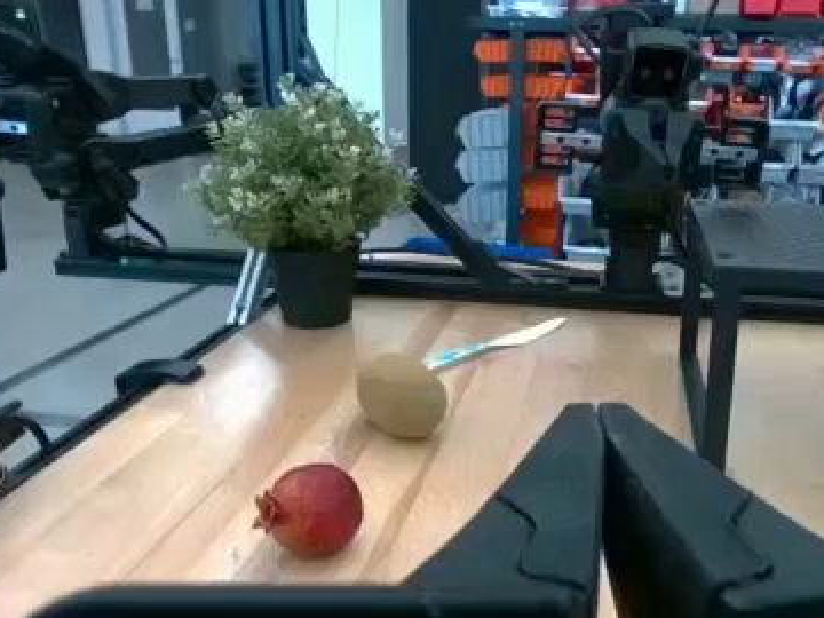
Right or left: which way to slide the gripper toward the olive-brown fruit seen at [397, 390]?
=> Left
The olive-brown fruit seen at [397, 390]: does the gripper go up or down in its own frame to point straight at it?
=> Down
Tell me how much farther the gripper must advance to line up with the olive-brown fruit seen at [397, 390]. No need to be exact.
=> Approx. 34 centimetres
